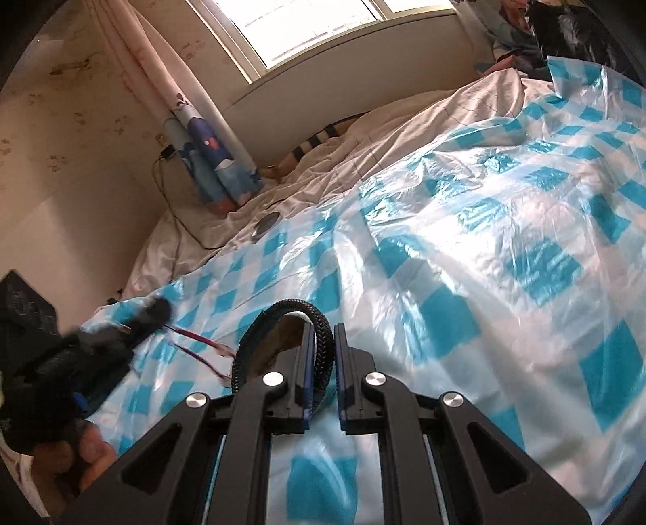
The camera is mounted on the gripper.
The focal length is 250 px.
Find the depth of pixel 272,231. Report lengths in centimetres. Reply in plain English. The distance between the lens and pixel 272,231 is 56 cm.
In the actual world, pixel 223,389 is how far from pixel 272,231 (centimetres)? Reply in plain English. Going straight from pixel 223,389 to pixel 272,231 covers 38 cm.
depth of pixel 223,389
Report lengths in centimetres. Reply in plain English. Pixel 223,389 is at a depth of 25 cm.
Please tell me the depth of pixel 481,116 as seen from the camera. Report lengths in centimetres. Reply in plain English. The camera sees pixel 481,116 at a depth of 41 cm.
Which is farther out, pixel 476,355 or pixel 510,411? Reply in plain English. As for pixel 476,355 and pixel 510,411, the farther away is pixel 476,355.
